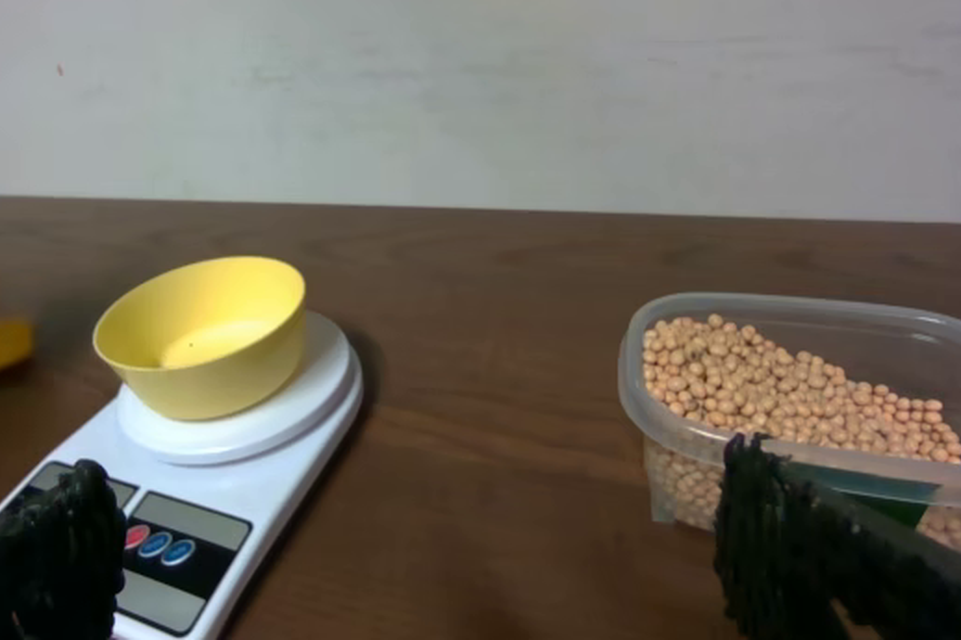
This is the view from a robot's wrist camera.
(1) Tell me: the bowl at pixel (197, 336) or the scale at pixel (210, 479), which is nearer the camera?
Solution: scale
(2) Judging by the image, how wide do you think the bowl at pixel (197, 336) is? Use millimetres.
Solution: 105
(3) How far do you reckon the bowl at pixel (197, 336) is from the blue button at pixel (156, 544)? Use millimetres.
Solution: 137
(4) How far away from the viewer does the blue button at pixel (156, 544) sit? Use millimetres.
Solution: 279
